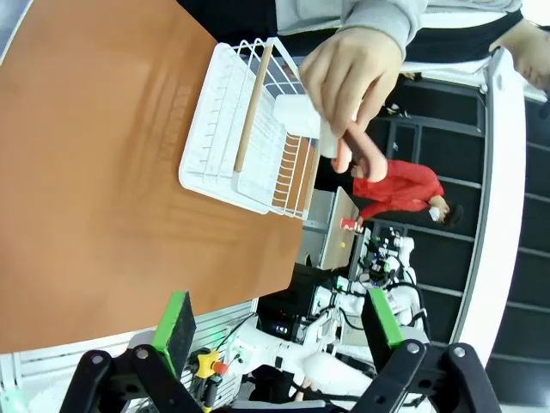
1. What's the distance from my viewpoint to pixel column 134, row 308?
19.8 inches
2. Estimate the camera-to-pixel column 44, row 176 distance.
12.5 inches
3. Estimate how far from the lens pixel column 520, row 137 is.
138.7 inches
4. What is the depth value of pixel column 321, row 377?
36.1 inches
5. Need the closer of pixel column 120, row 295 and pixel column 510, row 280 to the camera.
pixel column 120, row 295
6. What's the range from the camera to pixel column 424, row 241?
166.7 inches
